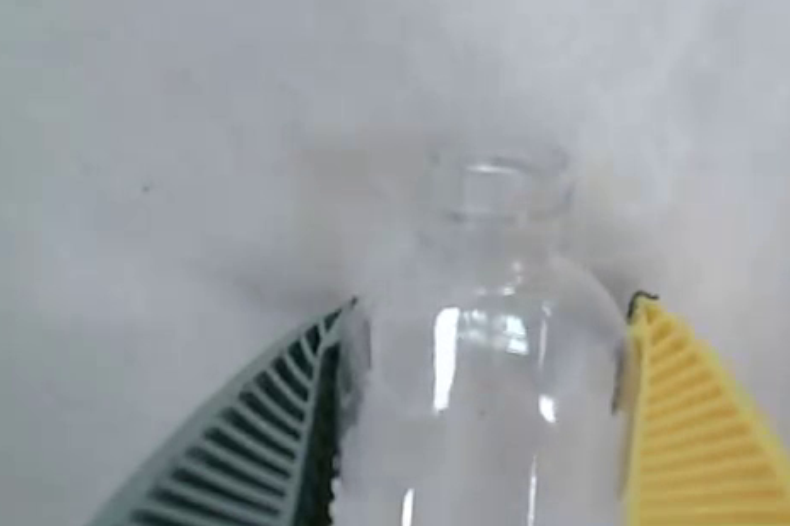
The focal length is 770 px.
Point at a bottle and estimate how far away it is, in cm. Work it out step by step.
Position in the image: (486, 423)
Endpoints: (341, 374), (616, 388)
Apparent span = √((616 − 341)² + (388 − 374)²) = 275 px
True span ≈ 4.6 cm
Distance = focal length × true span / apparent span = 770 × 4.6 / 275 = 12.9 cm
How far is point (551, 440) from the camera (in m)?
0.13
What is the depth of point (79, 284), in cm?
13.1
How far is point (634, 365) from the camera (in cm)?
13.2
